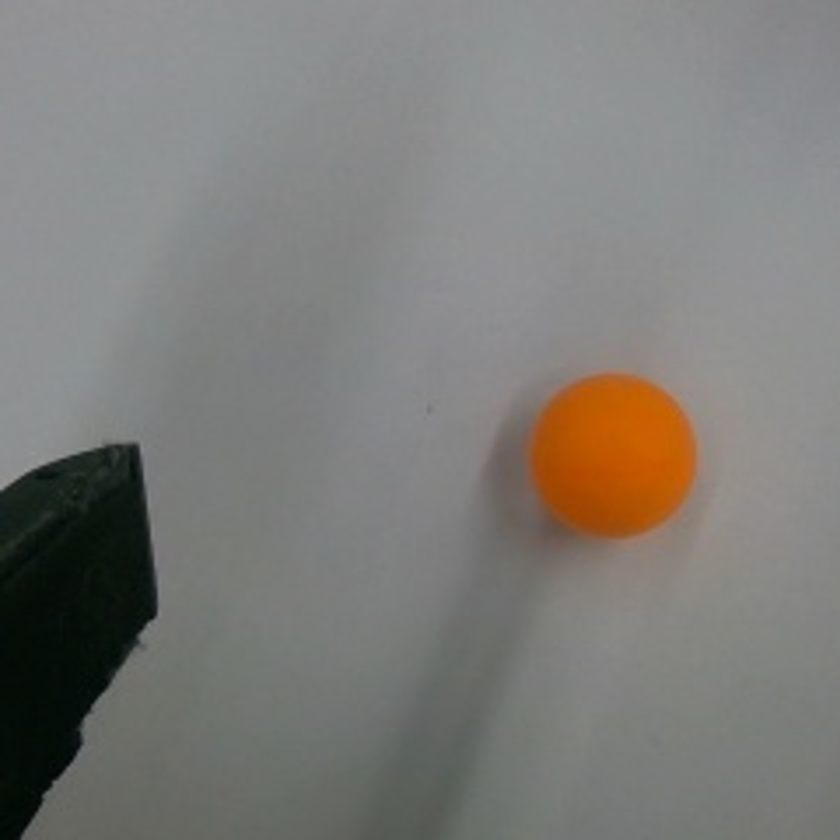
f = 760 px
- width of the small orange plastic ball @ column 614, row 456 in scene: 4.0 cm
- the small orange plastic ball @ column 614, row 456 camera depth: 17.7 cm
